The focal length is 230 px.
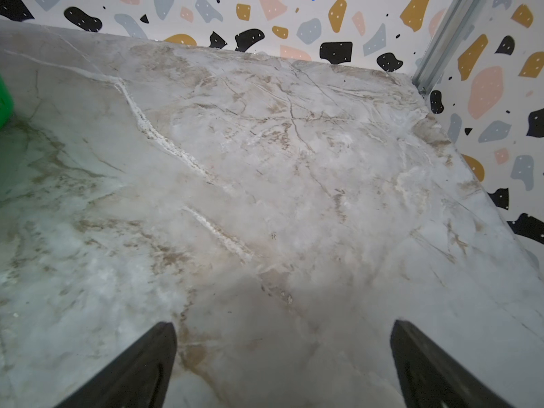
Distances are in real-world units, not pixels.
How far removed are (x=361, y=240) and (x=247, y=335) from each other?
4.35 inches

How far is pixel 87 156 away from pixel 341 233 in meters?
0.229

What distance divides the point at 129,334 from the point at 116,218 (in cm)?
8.1

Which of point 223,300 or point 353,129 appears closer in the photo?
point 223,300

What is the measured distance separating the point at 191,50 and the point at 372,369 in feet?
1.329

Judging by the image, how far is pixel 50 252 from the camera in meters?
0.162

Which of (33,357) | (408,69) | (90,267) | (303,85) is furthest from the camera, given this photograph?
(408,69)

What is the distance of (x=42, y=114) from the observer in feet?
0.775

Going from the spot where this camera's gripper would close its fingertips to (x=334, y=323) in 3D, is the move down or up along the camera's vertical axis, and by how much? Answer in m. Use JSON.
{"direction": "down", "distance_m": 0.024}

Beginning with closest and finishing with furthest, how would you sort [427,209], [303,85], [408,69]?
1. [427,209]
2. [303,85]
3. [408,69]

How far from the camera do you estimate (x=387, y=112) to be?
303 mm

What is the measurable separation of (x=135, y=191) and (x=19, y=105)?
16.5 centimetres

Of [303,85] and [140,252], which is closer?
[140,252]

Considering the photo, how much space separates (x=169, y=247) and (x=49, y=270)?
0.071 metres

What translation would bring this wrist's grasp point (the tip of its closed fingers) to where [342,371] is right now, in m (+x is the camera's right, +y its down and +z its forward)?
(0.036, 0.044, 0.040)

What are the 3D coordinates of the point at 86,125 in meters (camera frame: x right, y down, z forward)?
(-0.179, -0.071, 0.233)

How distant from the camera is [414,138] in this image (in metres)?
0.275

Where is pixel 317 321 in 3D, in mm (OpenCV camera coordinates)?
(30, 72, 150)

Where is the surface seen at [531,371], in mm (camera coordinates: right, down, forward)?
(174, 104, 142)

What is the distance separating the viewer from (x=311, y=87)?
1.035 ft

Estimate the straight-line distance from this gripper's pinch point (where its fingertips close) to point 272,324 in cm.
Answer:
5.6

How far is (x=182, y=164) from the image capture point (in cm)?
21.5

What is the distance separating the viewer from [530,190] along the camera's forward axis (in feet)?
0.768

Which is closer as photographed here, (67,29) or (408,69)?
(67,29)

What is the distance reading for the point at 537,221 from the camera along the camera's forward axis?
230mm

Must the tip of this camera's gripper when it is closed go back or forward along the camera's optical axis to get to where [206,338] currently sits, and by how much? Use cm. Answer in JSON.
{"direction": "forward", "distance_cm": 4.5}

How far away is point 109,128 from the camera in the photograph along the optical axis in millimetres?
233
